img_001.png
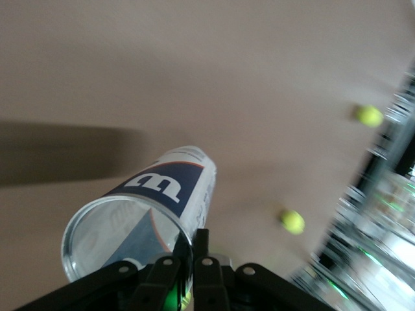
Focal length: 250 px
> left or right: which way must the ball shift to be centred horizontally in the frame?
Left.
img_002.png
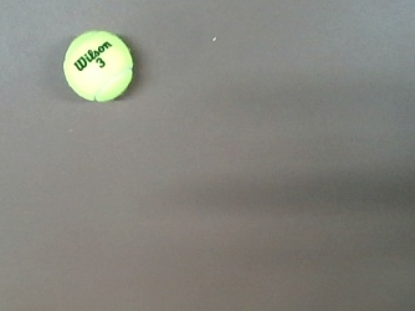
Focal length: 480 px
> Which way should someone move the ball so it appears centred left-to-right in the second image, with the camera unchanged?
Right.
